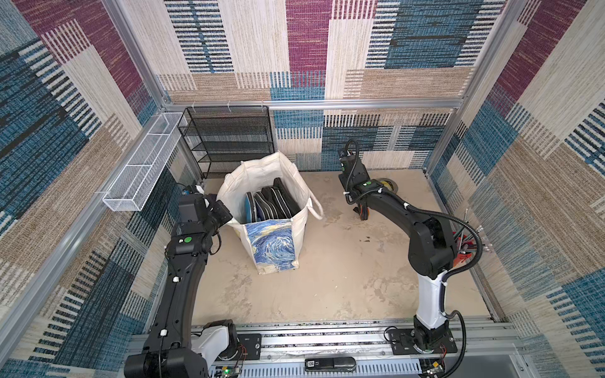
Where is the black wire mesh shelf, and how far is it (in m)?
(219, 137), 1.102 m
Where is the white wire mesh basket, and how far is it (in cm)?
(130, 190), 71.7 cm
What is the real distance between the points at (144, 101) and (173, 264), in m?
0.680
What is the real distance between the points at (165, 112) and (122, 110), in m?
0.198
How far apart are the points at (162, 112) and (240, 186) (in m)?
0.416
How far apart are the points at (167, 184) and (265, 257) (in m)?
0.531
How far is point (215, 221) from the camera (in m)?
0.656
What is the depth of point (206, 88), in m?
0.912
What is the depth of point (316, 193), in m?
1.143
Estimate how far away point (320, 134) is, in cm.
110.4
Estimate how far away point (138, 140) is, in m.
0.804
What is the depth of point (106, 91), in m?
0.691
